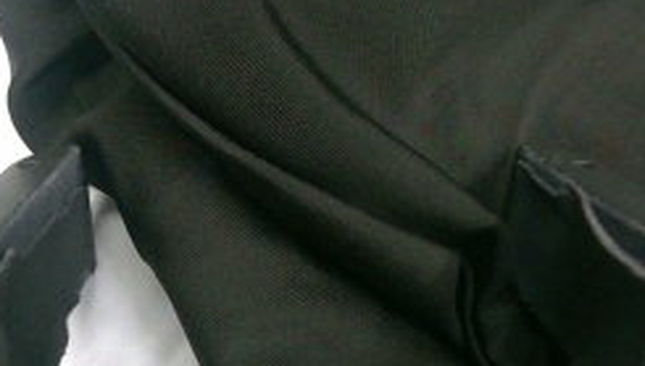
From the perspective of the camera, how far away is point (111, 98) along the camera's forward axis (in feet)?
0.34

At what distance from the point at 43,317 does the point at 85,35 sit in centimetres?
5.2

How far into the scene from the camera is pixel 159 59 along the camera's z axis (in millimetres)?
93

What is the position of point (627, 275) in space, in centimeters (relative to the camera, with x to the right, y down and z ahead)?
(4.0, 1.2, 8.1)

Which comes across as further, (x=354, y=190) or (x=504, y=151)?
(x=504, y=151)

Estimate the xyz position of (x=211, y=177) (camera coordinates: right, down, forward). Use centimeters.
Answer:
(-2.0, -0.1, 10.1)

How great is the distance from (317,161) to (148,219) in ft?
0.10

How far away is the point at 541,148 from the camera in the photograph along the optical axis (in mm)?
128

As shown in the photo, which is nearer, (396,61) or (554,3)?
(396,61)

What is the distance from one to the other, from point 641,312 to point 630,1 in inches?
3.92

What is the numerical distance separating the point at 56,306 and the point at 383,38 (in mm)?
74

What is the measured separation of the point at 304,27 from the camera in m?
0.10

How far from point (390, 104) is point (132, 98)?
0.157ft

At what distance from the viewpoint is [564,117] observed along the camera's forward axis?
0.439 feet

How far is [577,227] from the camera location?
3.54 inches

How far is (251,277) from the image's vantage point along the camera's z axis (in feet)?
0.32

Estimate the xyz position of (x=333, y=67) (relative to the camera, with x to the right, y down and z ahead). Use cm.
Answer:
(0.1, -2.0, 10.2)

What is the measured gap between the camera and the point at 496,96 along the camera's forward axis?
127 mm

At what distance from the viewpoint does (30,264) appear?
0.258ft

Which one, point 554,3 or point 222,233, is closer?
point 222,233

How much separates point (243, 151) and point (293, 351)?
0.04 m
